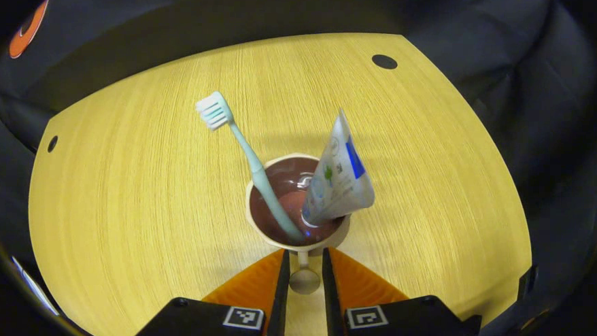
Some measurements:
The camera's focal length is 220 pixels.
How much distance separates the camera from point (149, 183) (millimeters)? Roughly is fine. Tell me briefly.
Roughly 244 millimetres.

Could you work out the distance between point (296, 286) and point (238, 8) (millimeters)? Roughly is fine. Tell me briefly.
About 429 millimetres apart.

the depth at point (385, 184) (millimeters)? Roughly is fine. Tell me briefly.
243 millimetres or so.

So is point (353, 34) further from the camera than 150 millimetres, would you say? True or false?
true

